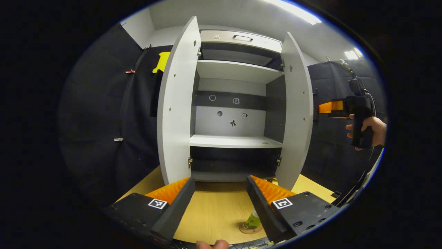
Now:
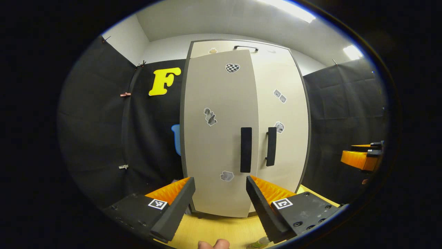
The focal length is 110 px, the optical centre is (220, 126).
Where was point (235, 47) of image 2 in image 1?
[234, 36]
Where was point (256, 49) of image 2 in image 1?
[251, 39]
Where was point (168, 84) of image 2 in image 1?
hidden
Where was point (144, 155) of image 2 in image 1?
[140, 128]
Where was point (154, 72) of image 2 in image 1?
[160, 53]
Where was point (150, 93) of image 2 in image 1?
[153, 71]
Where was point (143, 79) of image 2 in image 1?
[148, 59]
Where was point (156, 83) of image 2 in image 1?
[160, 63]
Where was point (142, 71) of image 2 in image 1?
[147, 53]
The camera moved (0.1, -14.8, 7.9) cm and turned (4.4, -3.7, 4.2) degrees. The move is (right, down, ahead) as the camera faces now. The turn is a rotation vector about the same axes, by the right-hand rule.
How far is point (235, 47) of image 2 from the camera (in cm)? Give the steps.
Same point in image 1: (234, 36)
Lens distortion: too large to triangulate
Depth ≈ 40.6 cm
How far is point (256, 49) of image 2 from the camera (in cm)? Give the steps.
Same point in image 1: (251, 39)
Lens distortion: too large to triangulate
Depth ≈ 40.4 cm
